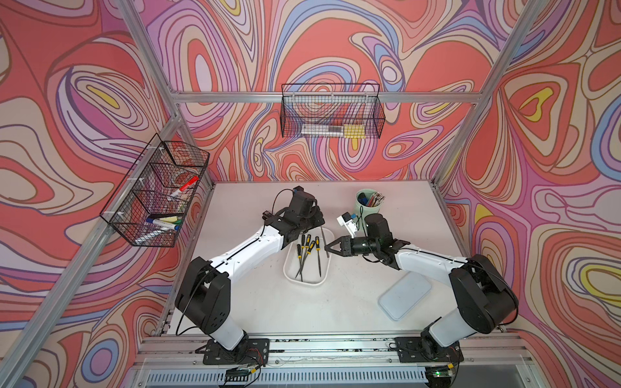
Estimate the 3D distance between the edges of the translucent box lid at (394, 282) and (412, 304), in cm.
9.2
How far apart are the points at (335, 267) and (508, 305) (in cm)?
56.5
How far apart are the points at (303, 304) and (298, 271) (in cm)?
12.2
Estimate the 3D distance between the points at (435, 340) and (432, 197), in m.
0.729
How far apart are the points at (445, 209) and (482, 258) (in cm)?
76.0
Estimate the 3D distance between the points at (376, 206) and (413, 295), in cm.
34.5
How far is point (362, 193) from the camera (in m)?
1.000
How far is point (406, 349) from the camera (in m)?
0.740
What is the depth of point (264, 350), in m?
0.746
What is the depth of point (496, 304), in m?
0.457
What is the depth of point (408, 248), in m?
0.640
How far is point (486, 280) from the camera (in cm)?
49.9
